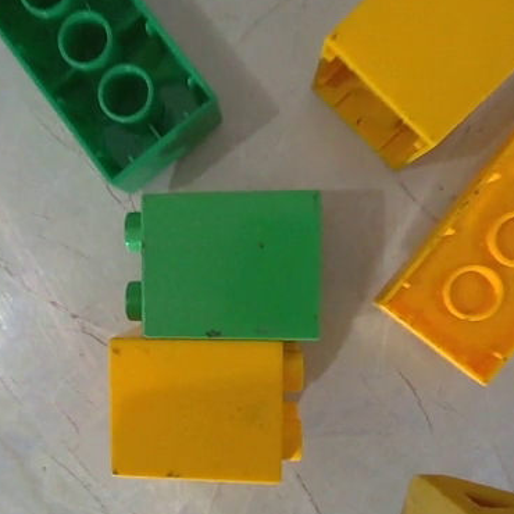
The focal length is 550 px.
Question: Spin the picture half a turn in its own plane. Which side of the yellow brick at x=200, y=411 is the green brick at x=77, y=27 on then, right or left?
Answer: right

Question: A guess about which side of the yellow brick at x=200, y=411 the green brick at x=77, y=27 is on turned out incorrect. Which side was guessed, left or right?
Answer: right

